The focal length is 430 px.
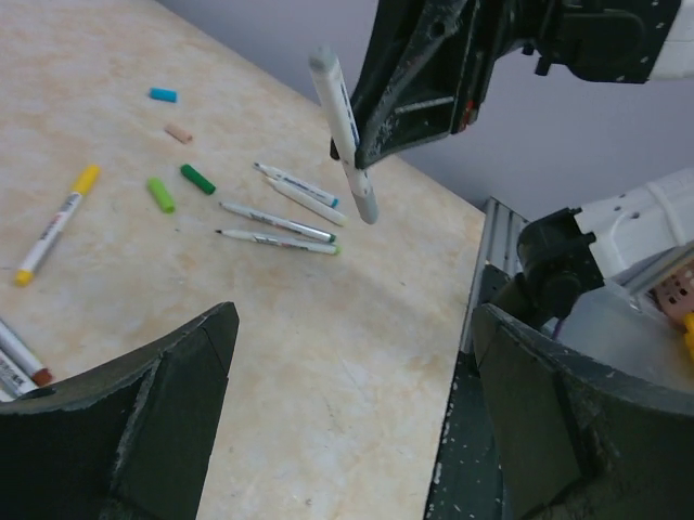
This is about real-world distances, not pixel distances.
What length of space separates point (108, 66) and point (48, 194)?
25.1 cm

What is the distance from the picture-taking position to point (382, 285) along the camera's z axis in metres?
0.477

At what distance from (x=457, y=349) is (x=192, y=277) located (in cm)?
28.2

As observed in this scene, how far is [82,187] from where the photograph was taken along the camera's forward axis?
0.371m

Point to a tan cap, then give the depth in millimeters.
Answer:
(177, 134), 486 millimeters

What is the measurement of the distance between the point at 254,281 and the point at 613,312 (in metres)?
0.577

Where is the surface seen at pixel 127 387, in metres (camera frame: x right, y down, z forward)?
(-0.042, 0.024, 0.079)

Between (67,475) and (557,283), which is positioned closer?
(67,475)

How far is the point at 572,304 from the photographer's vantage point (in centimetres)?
42.4

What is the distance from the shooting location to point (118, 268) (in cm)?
34.5

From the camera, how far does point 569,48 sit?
28.2 centimetres

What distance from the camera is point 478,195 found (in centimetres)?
76.9

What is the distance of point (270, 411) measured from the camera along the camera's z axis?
12.69 inches

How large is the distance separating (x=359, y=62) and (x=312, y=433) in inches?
23.40

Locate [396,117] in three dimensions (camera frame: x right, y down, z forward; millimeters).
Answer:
(24, -80, 237)

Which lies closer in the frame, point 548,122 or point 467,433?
point 467,433

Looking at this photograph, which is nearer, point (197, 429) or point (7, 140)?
point (197, 429)

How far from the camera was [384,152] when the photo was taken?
0.240 metres
